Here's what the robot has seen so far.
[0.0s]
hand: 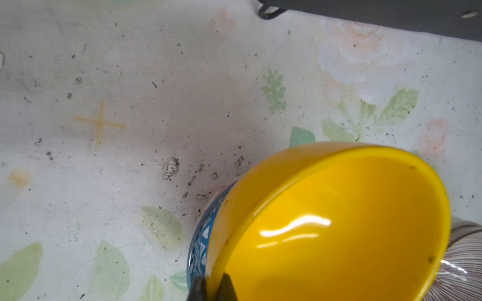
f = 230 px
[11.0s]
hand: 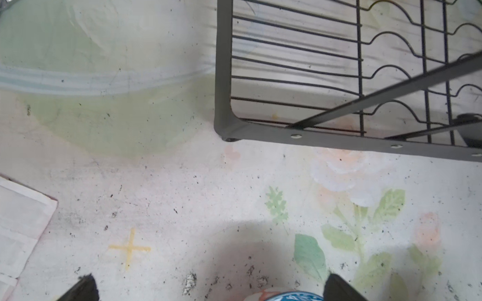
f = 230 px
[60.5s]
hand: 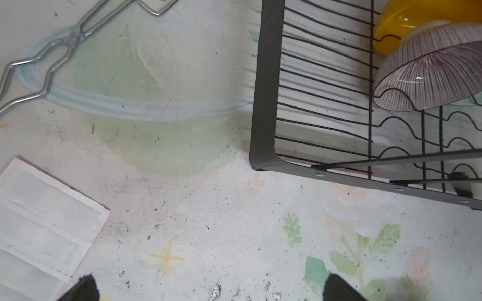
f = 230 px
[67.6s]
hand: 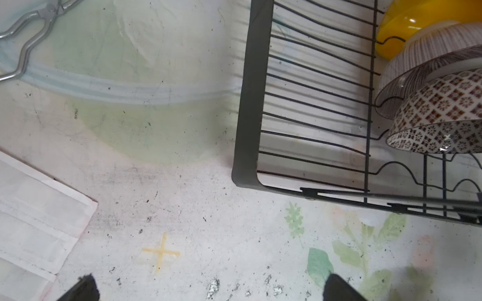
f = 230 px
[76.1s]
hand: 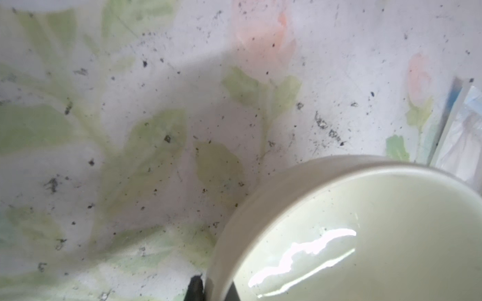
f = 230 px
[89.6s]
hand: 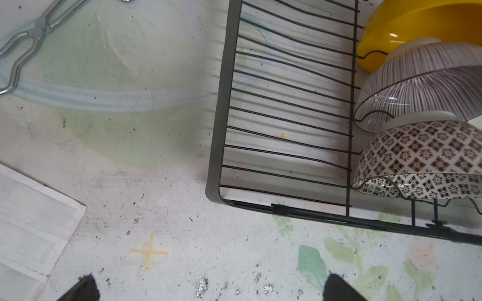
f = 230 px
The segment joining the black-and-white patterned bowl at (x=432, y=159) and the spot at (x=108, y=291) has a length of 11.0 inches.
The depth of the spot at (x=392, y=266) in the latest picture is 11.7 inches.
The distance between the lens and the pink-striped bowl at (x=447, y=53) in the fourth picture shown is 8.7 inches.
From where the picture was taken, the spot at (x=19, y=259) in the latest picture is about 6.4 inches away.
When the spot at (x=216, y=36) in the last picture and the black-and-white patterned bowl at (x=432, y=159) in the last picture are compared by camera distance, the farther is the spot at (x=216, y=36) in the last picture.
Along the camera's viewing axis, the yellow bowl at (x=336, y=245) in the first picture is 5.5 inches out.
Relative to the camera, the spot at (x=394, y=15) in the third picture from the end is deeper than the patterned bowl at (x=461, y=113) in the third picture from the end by 2.4 inches.
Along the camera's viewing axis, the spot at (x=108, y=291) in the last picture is 7.2 inches out.
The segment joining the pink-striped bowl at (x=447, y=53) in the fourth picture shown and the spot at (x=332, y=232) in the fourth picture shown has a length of 7.2 inches.
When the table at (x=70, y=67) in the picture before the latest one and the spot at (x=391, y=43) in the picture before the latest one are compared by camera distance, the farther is the spot at (x=391, y=43) in the picture before the latest one.
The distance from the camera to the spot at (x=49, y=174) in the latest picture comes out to 7.0 inches.
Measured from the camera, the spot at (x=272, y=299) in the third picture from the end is 9.2 inches away.
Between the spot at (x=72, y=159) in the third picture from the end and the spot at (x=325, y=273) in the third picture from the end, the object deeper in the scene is the spot at (x=325, y=273) in the third picture from the end.
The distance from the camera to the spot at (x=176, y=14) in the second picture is 8.6 inches.
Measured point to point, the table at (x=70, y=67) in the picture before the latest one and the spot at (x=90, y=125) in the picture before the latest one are 0.9 inches apart.
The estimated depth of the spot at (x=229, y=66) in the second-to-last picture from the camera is 4.9 inches.
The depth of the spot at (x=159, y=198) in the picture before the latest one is 4.5 inches.
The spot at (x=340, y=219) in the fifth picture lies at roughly 5.1 inches from the camera.
